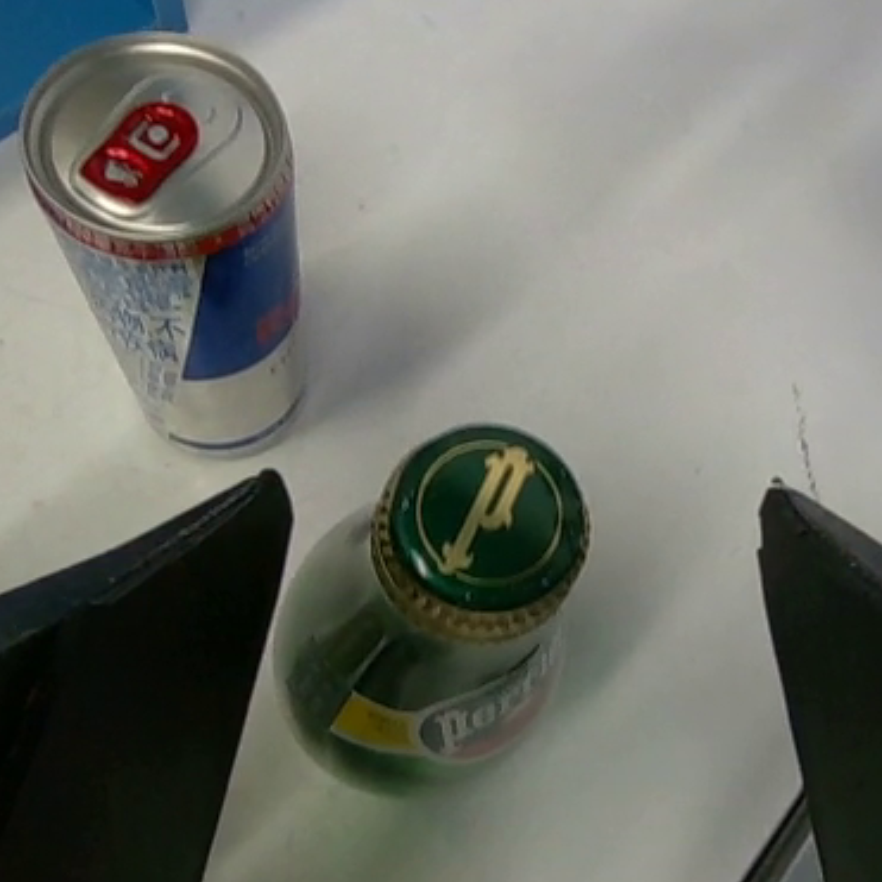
The width across the lower-tier can works out to 5 cm.
The distance from the camera to the lower-tier can comes out to 19 cm.
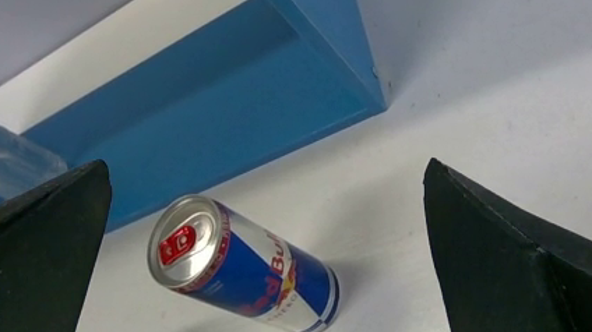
The distance from the camera to the lower-tier can comes out to 28 cm.
